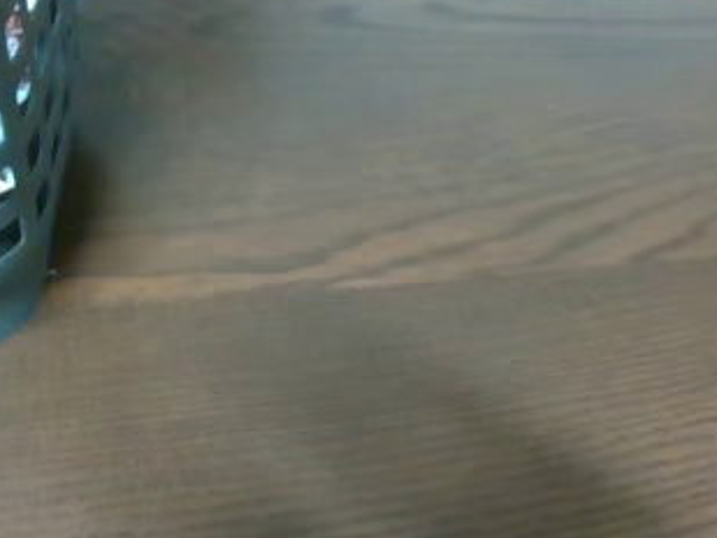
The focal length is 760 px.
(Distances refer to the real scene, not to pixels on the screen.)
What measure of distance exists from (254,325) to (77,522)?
4.00 inches

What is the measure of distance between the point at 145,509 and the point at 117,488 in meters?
0.013

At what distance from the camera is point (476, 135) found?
0.424m

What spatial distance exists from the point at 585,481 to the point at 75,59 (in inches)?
13.17

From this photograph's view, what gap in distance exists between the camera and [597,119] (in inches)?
17.49

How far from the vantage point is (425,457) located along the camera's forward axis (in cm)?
27.2

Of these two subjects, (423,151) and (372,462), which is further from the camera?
(423,151)

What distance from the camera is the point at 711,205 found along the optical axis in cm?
38.7

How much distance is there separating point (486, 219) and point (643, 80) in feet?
0.618

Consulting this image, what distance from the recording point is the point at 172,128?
1.370ft

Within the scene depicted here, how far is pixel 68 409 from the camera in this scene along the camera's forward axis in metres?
0.280

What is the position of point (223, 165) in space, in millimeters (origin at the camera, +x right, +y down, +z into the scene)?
(-71, -54, 394)

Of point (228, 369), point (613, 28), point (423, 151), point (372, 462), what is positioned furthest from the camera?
point (613, 28)

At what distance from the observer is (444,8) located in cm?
54.7

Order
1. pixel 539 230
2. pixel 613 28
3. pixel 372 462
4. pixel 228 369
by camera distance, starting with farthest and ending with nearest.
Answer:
1. pixel 613 28
2. pixel 539 230
3. pixel 228 369
4. pixel 372 462

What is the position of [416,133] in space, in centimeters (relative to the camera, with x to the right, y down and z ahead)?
(3.3, -7.7, 42.3)

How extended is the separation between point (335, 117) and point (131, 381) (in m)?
0.207

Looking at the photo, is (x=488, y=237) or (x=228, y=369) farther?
(x=488, y=237)

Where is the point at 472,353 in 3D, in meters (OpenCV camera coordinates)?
(0.046, 0.034, 0.308)

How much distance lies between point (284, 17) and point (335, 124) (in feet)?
0.467

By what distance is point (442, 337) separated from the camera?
12.36 inches

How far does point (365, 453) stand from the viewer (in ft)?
0.893

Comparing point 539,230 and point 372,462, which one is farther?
point 539,230
